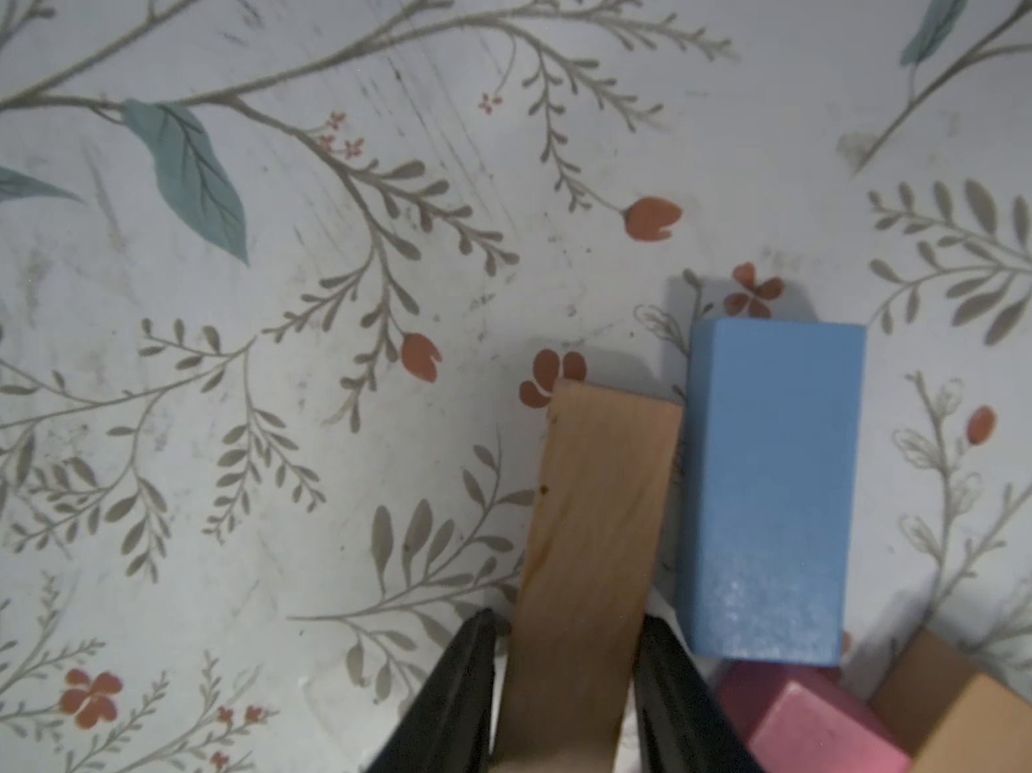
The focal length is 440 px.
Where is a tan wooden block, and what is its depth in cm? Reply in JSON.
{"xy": [608, 476], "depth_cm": 8.6}
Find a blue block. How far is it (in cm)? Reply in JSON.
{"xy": [775, 375], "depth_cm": 8.3}
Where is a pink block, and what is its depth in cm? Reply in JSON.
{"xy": [815, 738], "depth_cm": 8.7}
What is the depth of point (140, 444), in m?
0.100
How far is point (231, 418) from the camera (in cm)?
10.0
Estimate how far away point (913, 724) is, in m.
0.090
